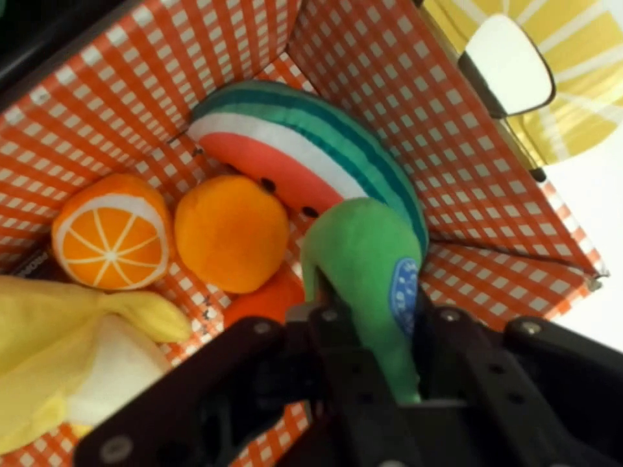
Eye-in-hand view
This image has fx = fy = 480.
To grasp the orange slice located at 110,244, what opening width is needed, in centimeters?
About 5.2 cm across.
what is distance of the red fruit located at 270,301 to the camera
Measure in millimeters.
That's 224 mm.
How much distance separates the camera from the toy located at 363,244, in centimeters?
It's 15.0 cm away.
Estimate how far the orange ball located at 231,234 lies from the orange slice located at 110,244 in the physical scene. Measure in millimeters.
53 mm or so.
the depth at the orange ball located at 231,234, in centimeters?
The orange ball located at 231,234 sits about 21.1 cm away.
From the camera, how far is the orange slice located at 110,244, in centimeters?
Maybe 20.9 cm.
